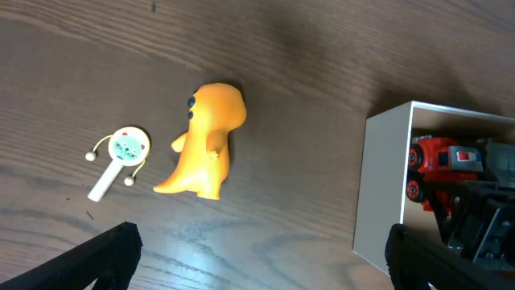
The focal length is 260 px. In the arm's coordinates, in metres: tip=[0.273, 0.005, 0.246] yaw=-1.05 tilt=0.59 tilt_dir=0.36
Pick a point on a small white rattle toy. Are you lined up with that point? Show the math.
Small white rattle toy: pixel (129, 142)
Spot straight below the gripper: (238, 195)
Gap right in the picture ≈ -0.140 m
Gap up in the picture ≈ 0.067 m
Picture right, in the arm's axes = (cos(yaw), sin(yaw)) = (cos(-1.05), sin(-1.05)) = (0.498, -0.867)
Picture up, in the arm's axes = (-sin(yaw), cos(yaw)) = (0.867, 0.498)
Move = gap right × picture right + gap up × picture up = -0.140 × (0.498, -0.867) + 0.067 × (0.867, 0.498) = (-0.012, 0.155) m
Goal = tip + move = (0.273, 0.005) + (-0.012, 0.155) = (0.261, 0.160) m
Distance to move = √((-0.012)² + 0.155²) = 0.155 m
Lined up (within 0.02 m)? 0.155 ≥ 0.02, so no
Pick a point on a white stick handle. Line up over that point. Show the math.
White stick handle: pixel (111, 172)
Spot straight below the gripper: (238, 195)
Gap right in the picture ≈ -0.161 m
Gap up in the picture ≈ 0.028 m
Picture right, in the arm's axes = (cos(yaw), sin(yaw)) = (cos(-1.05), sin(-1.05)) = (0.498, -0.867)
Picture up, in the arm's axes = (-sin(yaw), cos(yaw)) = (0.867, 0.498)
Move = gap right × picture right + gap up × picture up = -0.161 × (0.498, -0.867) + 0.028 × (0.867, 0.498) = (-0.056, 0.154) m
Goal = tip + move = (0.273, 0.005) + (-0.056, 0.154) = (0.217, 0.159) m
Distance to move = √((-0.056)² + 0.154²) = 0.164 m
Lined up before moving (within 0.02 m)? 0.164 ≥ 0.02, so no
